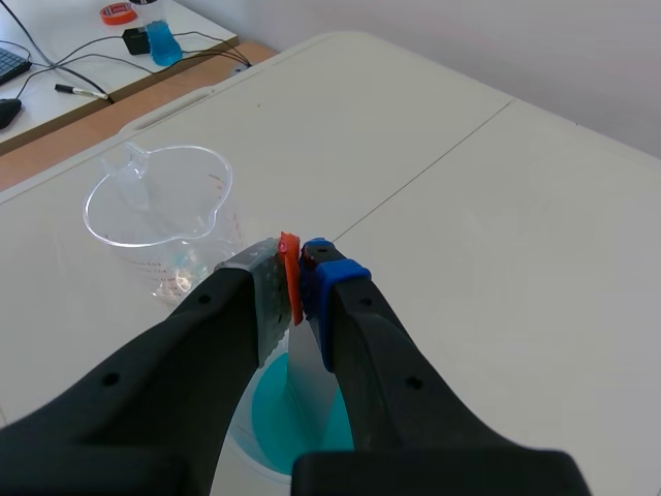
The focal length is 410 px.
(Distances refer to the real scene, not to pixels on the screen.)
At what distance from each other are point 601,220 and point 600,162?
2.94 inches

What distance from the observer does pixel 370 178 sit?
376 millimetres

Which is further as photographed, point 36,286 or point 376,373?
point 36,286

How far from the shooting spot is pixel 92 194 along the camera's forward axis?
260mm

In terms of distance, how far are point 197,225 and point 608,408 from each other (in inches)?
12.47

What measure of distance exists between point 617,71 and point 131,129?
0.572m

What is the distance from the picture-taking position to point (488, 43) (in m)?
0.573

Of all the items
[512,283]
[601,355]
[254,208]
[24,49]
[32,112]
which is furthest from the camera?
[24,49]

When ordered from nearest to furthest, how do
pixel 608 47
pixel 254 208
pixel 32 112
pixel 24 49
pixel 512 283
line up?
pixel 512 283
pixel 254 208
pixel 608 47
pixel 32 112
pixel 24 49

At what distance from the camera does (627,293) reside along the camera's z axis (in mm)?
292

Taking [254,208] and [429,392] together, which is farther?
[254,208]

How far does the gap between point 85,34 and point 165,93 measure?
1.250 ft

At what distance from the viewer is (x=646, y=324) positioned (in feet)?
0.912

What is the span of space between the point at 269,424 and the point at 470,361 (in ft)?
0.453

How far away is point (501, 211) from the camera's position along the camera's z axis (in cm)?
34.5

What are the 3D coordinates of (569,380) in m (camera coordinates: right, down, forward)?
(0.150, 0.087, 0.258)

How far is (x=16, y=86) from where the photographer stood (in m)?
0.891

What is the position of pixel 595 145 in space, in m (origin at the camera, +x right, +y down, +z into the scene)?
(0.253, -0.098, 0.390)

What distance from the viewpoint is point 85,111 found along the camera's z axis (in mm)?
841

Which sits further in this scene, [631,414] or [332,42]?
[332,42]

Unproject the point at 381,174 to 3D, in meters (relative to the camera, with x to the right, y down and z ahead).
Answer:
(0.042, -0.067, 0.379)

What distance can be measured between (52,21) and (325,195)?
46.70 inches

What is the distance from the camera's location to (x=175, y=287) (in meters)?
0.282
